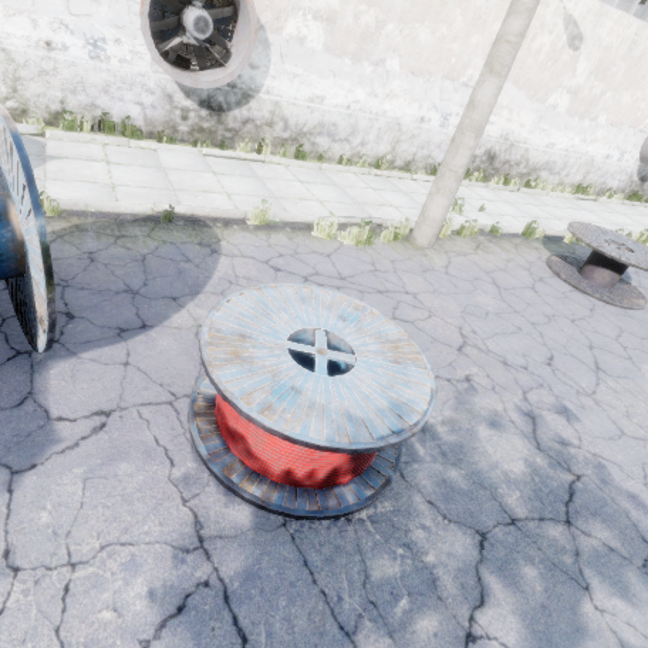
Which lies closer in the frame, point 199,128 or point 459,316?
point 459,316

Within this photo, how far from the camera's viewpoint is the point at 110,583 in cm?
294

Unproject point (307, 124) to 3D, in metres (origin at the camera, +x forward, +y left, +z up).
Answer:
(11.10, 0.42, 5.01)

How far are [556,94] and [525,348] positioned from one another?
36.7ft

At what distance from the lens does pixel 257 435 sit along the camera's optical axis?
11.8ft

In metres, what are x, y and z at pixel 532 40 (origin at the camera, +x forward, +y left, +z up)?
(12.38, -5.73, 7.86)

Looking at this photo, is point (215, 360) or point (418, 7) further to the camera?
point (418, 7)

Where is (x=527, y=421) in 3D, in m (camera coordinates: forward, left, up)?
(5.46, -2.37, -1.12)

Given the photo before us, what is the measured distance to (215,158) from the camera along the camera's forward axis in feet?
32.3

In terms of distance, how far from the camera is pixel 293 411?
334 centimetres

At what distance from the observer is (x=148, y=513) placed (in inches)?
132

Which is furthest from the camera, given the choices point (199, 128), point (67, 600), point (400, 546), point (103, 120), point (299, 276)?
point (199, 128)

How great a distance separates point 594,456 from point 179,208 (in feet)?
21.6

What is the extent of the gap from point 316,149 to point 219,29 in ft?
41.9

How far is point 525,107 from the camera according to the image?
13.8m

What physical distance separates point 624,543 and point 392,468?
2.26 m

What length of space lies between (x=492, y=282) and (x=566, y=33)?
30.8 ft

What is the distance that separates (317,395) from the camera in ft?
11.6

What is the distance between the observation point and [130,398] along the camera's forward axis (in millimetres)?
4105

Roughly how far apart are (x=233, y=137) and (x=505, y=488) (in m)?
9.33

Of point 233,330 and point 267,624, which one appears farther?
point 233,330

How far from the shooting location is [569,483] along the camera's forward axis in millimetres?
4825

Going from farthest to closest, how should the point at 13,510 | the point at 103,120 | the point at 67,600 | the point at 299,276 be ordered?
the point at 103,120, the point at 299,276, the point at 13,510, the point at 67,600
